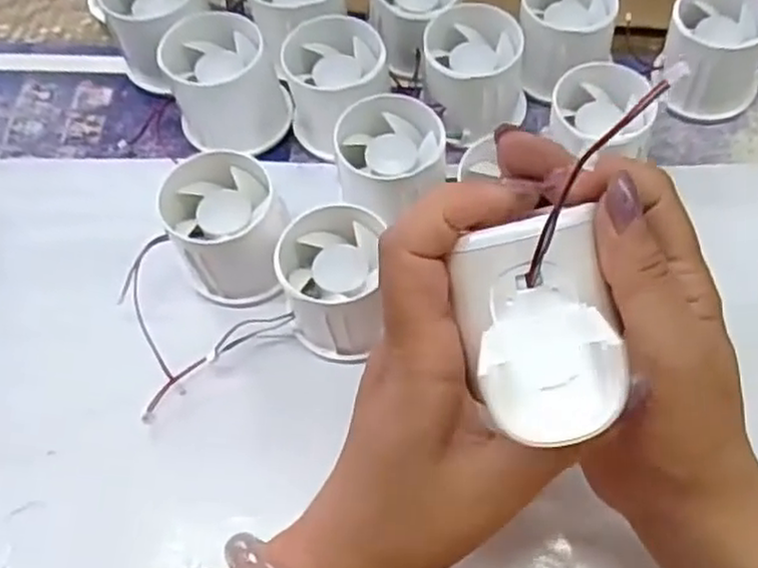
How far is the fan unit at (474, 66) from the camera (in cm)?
38.6
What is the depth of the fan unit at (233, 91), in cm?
38.5
